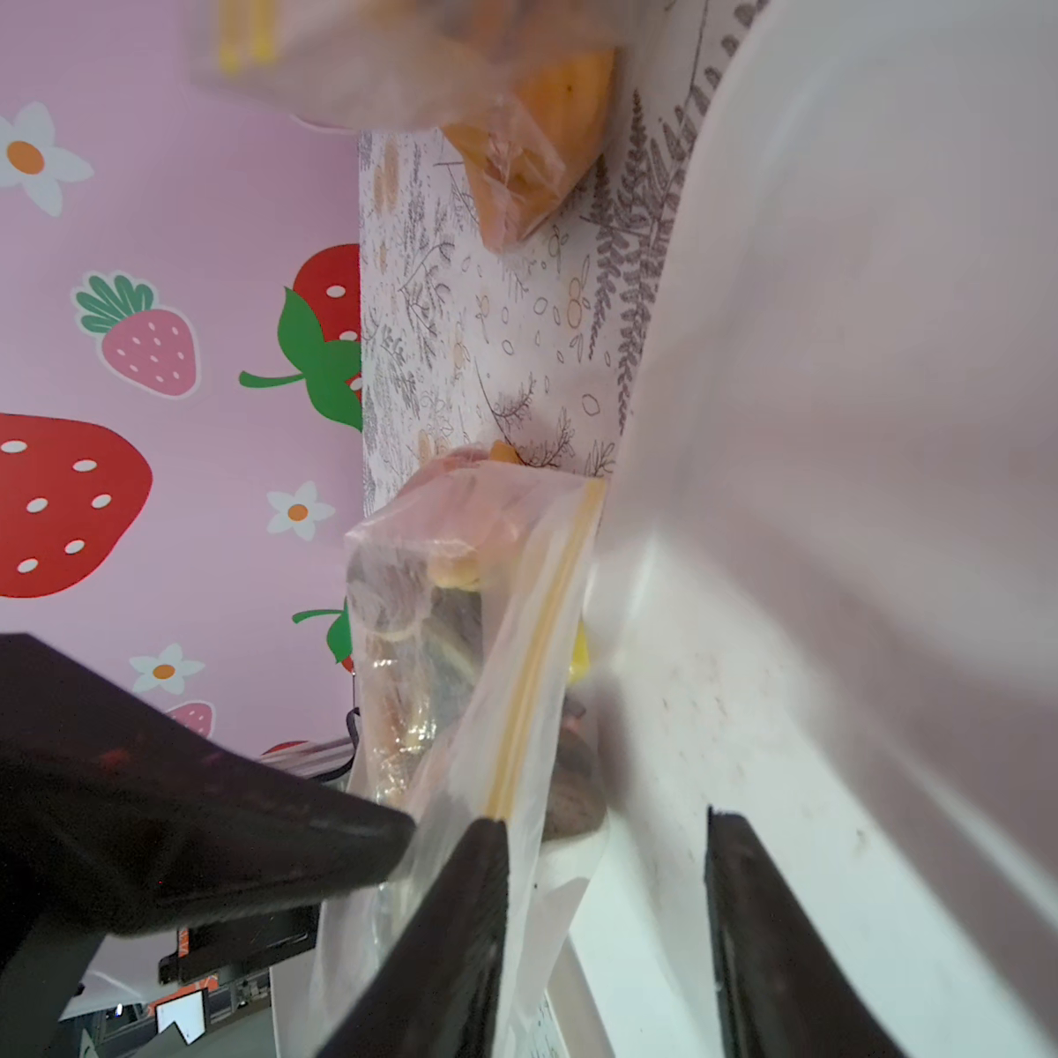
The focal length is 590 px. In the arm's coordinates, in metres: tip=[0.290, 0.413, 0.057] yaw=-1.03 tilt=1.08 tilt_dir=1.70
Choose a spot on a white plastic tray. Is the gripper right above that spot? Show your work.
White plastic tray: pixel (1028, 589)
Where the gripper would land: (782, 788)
Gap right in the picture ~ 0.041 m
Gap up in the picture ~ 0.044 m
Picture right, in the arm's axes = (cos(yaw), sin(yaw)) = (cos(-1.03), sin(-1.03)) = (0.515, -0.857)
Picture up, in the arm's axes = (-sin(yaw), cos(yaw)) = (0.857, 0.515)
Move = gap right * picture right + gap up * picture up = 0.041 * (0.515, -0.857) + 0.044 * (0.857, 0.515) = (0.059, -0.012) m
New position = tip + move = (0.290, 0.413) + (0.059, -0.012) = (0.349, 0.401) m
Length of the move = sqrt(0.059**2 + (-0.012)**2) = 0.060 m
Lined up (within 0.02 m)? 0.060 >= 0.02, so no
